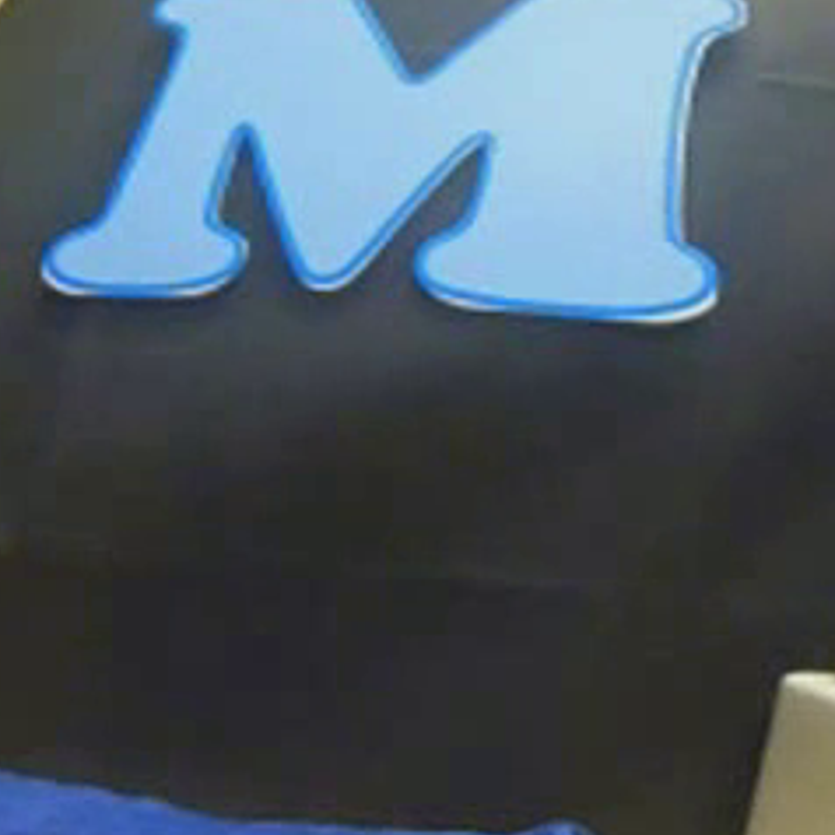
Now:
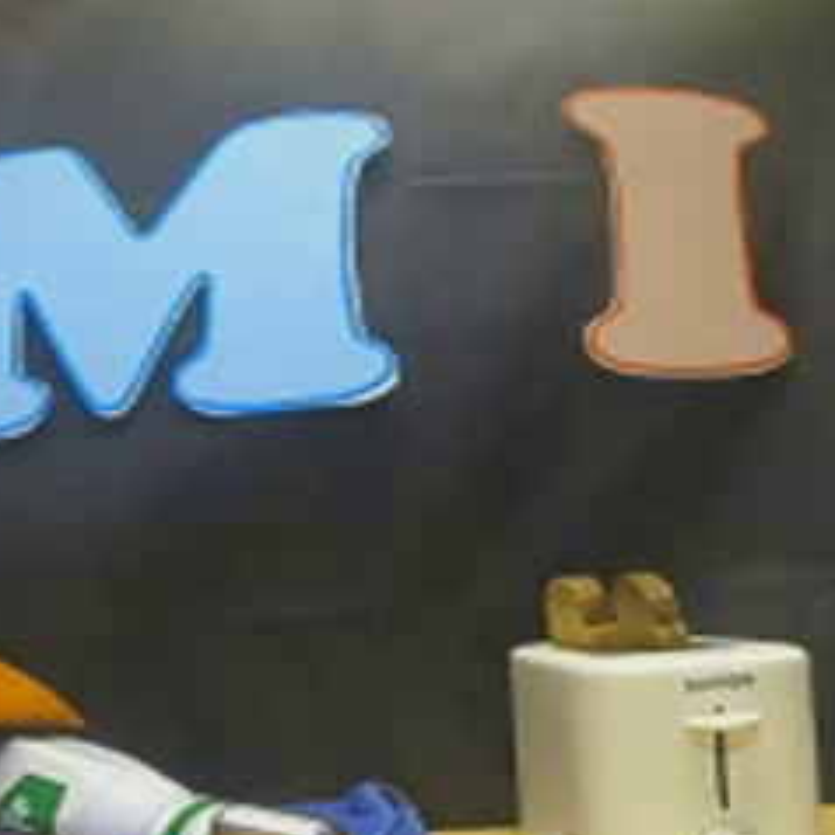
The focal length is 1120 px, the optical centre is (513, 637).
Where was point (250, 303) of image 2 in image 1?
[538, 180]
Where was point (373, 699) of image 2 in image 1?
[587, 708]
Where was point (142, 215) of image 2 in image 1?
[418, 58]
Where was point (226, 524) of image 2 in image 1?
[447, 452]
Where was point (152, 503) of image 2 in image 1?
[357, 409]
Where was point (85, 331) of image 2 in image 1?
[314, 182]
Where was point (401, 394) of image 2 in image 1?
[709, 323]
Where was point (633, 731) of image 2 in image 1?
out of view
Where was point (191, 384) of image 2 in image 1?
[439, 265]
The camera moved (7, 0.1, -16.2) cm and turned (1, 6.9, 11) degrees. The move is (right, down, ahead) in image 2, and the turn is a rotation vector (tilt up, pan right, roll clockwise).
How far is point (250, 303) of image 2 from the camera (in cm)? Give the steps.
Same point in image 1: (538, 180)
Lens distortion: too large to triangulate
Estimated depth: about 69.6 cm
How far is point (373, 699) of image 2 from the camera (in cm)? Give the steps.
Same point in image 1: (587, 708)
Lens distortion: too large to triangulate
Estimated depth: about 71.4 cm
